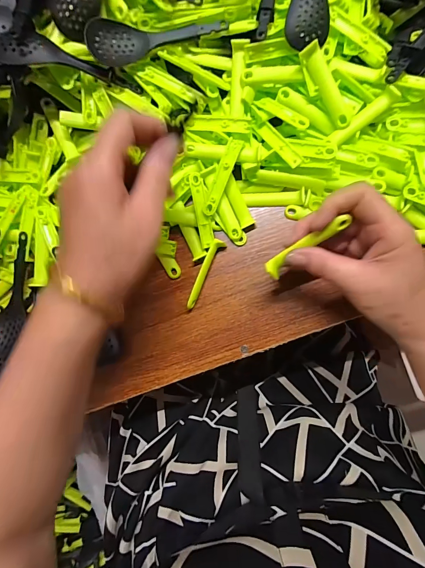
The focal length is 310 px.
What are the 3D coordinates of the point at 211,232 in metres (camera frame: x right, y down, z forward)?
(-0.001, -0.054, 0.324)

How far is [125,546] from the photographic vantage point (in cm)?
36.7

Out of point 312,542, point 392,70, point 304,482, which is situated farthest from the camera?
point 304,482

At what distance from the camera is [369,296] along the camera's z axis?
245mm

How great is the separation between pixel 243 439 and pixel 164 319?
0.159 metres

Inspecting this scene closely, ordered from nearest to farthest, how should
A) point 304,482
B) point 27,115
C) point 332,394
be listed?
point 304,482
point 27,115
point 332,394

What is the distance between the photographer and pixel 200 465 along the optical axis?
34.3 centimetres

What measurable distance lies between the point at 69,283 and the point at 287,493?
10.84 inches

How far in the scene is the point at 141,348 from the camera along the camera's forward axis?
0.331 m

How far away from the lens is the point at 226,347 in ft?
1.057

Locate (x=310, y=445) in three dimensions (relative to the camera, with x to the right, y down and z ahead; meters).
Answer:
(0.106, 0.173, 0.335)

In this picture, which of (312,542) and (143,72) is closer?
(312,542)

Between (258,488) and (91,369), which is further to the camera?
(258,488)

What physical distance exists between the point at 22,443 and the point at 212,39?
38.1 centimetres

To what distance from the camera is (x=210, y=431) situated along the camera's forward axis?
0.365m

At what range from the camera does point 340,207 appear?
0.778ft

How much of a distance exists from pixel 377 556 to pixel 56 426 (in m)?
0.224

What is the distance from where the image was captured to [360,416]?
0.393 metres

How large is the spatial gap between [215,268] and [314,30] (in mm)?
231

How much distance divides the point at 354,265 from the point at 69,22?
1.095 ft

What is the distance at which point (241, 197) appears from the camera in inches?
12.72

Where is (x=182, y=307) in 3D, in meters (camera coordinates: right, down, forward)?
(-0.031, 0.025, 0.331)

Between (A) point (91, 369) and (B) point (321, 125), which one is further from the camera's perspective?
(B) point (321, 125)
